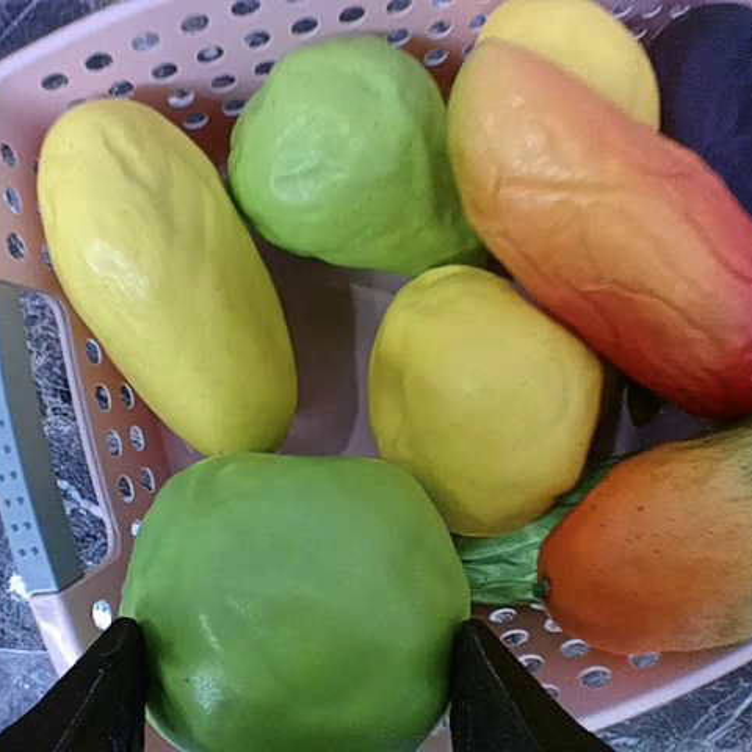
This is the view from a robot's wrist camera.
[request] whats the distance to the food at <296, 591> from the gripper fingers
[reply] 1.9 centimetres.
[request] Gripper-to-pink basket at <191, 58> alignment offset, please.
[1] right 3.2 centimetres and up 11.3 centimetres
[2] left 3.2 centimetres and up 11.3 centimetres
[3] right 3.2 centimetres and down 11.3 centimetres
[4] left 3.2 centimetres and down 11.3 centimetres
[reply] 2
[request] Would moving the gripper 9.5 centimetres in its pointing direction leave it still before the green fruit at <340, 176>?
[1] Yes
[2] No
[reply] 2
